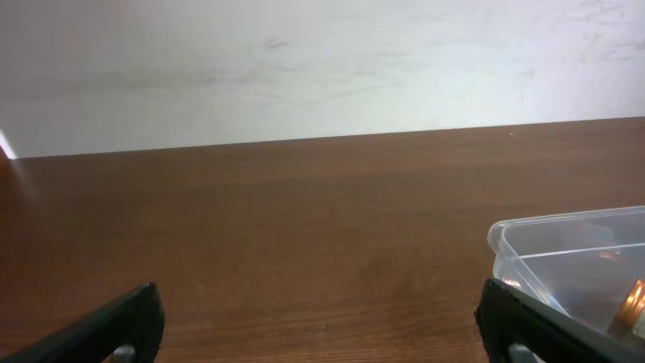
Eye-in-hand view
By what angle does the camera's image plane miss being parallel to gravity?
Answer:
30°
